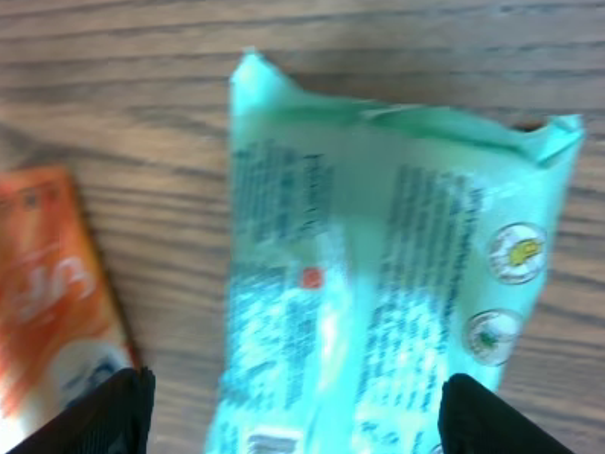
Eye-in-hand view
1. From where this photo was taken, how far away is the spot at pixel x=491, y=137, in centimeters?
Around 10.2 cm.
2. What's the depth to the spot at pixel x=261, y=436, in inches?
That's 5.2 in.
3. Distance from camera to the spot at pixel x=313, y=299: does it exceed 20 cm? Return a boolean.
false
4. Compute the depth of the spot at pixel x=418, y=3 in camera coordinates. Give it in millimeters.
120 mm from the camera.
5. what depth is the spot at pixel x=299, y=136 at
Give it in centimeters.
10.8 cm.
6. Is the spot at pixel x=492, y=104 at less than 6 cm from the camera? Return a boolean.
false
